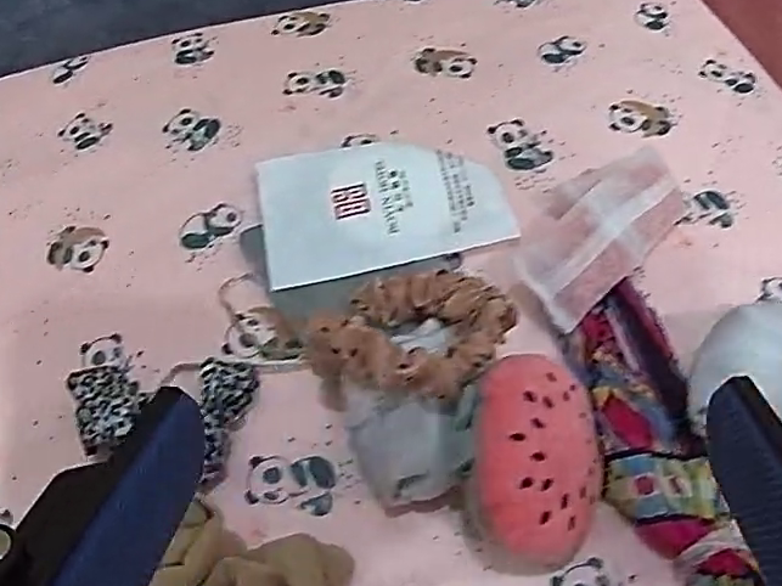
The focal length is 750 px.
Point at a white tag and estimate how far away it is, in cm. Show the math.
Pixel: (363, 208)
Endpoints: (266, 227), (497, 179)
Apparent span = sqrt((497 - 266)^2 + (227 - 179)^2) = 236 px
Actual span: about 10.8 cm
Depth = focal length * actual span / apparent span = 750 * 10.8 / 236 = 34.3 cm
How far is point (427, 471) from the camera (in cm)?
24.2
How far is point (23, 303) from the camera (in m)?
0.317
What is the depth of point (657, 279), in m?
0.330
